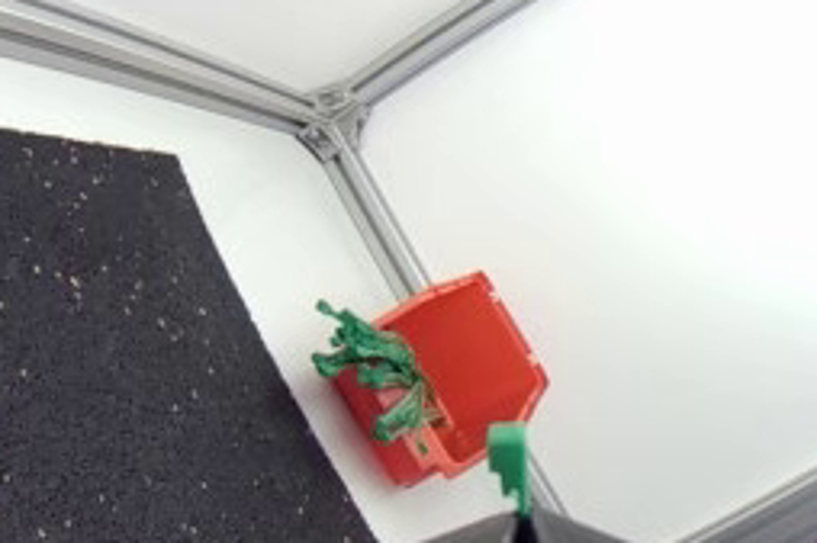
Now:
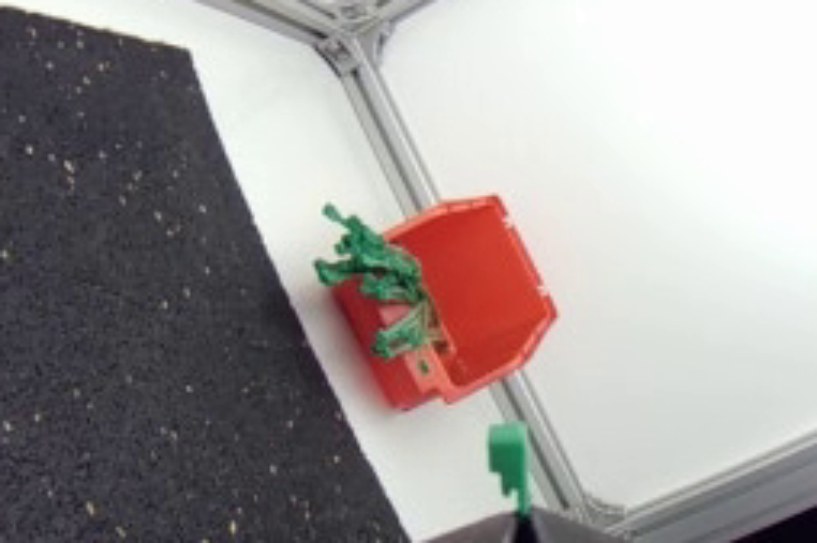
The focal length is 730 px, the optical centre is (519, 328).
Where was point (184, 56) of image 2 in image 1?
[173, 161]
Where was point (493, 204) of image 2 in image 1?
[479, 280]
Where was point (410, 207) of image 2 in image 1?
[401, 291]
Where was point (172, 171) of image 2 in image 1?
[170, 278]
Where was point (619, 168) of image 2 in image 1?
[598, 233]
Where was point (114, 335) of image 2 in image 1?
[131, 441]
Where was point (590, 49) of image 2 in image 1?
[561, 120]
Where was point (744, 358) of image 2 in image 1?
[734, 406]
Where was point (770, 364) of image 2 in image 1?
[760, 410]
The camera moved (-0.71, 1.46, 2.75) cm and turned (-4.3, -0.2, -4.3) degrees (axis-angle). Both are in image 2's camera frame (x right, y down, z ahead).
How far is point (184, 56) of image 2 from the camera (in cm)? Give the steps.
Match in image 1: (173, 161)
Lens distortion: too large to triangulate
Depth by eye ~ 49.3 cm
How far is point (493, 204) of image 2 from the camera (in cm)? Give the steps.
Match in image 1: (479, 280)
Lens distortion: small
With the camera's turn undone = (479, 280) rotated by (4.3, 0.2, 4.3) degrees = (487, 222)
Parallax in y = 222 - 204 = 18 px
Pixels from centre = 222 - 328 = -106 px
Depth = (focal length * move down - pixels from centre * move ahead) / parallax = (730 * 1.46 - (-106) * 2.75) / 18 = (1065.8 - (-291.5)) / 18 = 1357.3 / 18 = 75.4 cm
